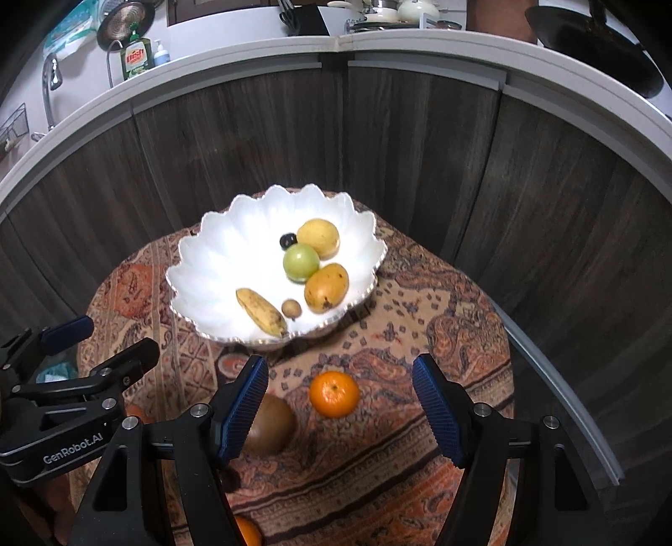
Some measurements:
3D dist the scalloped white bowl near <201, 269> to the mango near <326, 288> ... 7 inches
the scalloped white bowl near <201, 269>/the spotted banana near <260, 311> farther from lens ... the scalloped white bowl
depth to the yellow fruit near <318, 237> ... 13 inches
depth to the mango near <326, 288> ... 12 inches
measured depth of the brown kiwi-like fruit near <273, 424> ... 8 inches
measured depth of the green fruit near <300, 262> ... 13 inches
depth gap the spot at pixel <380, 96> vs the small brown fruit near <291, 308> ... 3 inches
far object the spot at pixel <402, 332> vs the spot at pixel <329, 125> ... the spot at pixel <329, 125>
